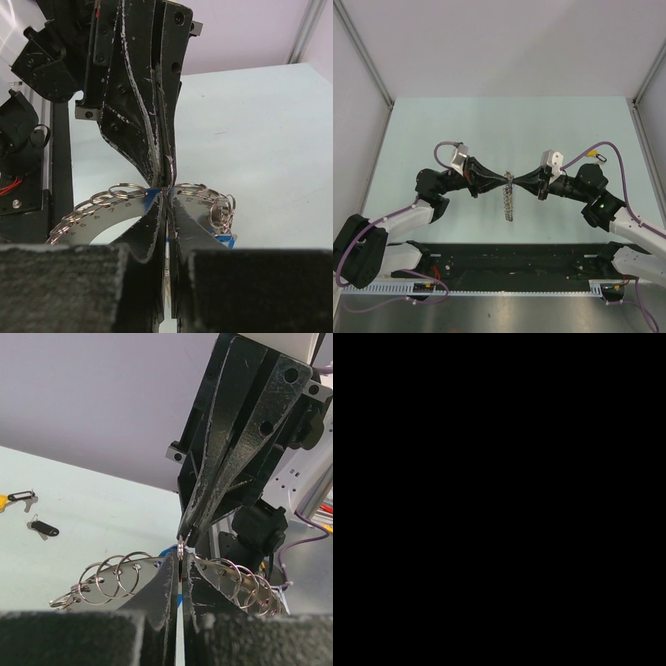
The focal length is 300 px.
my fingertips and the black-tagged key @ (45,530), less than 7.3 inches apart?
nope
